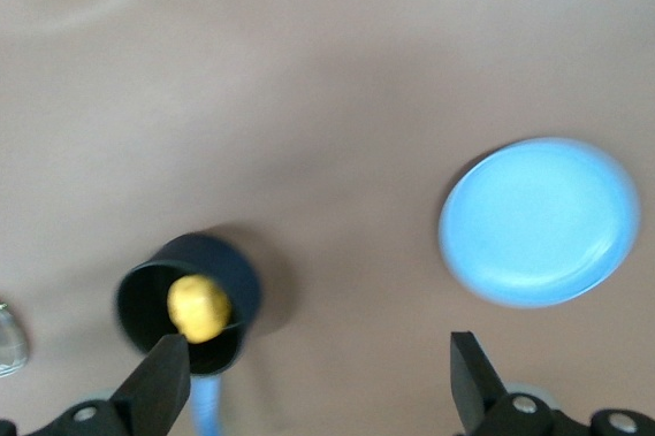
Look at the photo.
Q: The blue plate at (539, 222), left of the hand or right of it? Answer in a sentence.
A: For the blue plate, it's right.
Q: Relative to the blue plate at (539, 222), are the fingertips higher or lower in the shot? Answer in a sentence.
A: The fingertips are lower in the shot.
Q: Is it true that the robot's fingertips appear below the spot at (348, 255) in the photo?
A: Yes.
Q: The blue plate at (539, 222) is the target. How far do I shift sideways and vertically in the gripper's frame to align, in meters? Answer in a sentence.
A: Go 0.228 m to the right and 0.030 m down.
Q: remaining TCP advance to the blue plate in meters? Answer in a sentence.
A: The blue plate is 0.334 m ahead.
